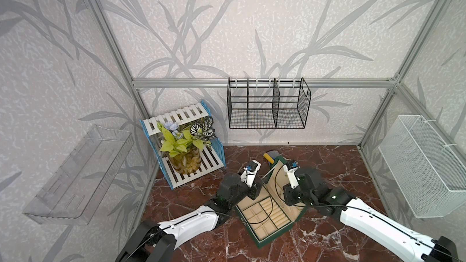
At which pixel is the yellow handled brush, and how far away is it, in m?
(270, 155), 1.154 m
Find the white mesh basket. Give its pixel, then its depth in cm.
(433, 183), 64.3 cm
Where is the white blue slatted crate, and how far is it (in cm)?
(212, 158), 114.2 cm
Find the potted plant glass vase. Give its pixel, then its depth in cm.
(183, 145), 88.1 cm
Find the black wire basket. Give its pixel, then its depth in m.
(252, 104), 1.081 m
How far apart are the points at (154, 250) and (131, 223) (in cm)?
65.6
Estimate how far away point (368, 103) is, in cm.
107.6
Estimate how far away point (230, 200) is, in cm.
69.2
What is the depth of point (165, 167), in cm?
110.4
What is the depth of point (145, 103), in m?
1.046
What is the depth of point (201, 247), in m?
0.864
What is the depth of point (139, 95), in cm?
100.1
